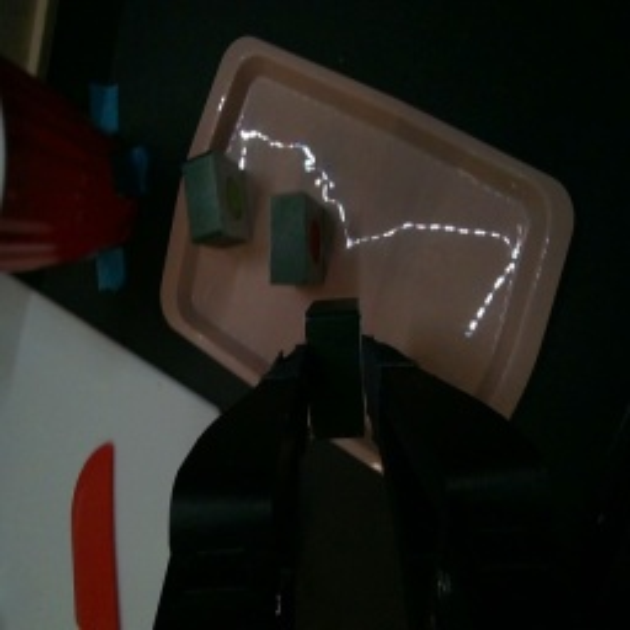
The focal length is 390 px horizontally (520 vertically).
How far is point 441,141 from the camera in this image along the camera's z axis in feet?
0.648

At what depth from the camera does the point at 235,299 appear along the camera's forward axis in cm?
23.9

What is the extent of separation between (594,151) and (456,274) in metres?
0.078

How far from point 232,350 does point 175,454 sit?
7.8 centimetres

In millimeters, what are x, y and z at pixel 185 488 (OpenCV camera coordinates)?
(-25, 24, 71)

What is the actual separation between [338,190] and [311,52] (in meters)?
0.062

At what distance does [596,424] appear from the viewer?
19.2 centimetres

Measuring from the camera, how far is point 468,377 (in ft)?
0.671

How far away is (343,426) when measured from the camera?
139mm

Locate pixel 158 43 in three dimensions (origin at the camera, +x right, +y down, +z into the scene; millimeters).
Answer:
(-102, -131, 245)

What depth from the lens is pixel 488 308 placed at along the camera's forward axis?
7.96 inches

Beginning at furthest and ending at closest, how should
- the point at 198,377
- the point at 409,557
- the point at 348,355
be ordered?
the point at 198,377
the point at 348,355
the point at 409,557

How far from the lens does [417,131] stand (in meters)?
0.201

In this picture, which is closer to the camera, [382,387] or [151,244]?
[382,387]

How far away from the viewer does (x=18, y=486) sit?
0.300 metres

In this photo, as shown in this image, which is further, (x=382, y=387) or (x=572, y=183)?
(x=572, y=183)

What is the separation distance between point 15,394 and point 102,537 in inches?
4.27

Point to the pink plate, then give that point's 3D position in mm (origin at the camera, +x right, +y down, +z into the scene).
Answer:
(468, 175), at (79, -55, 201)
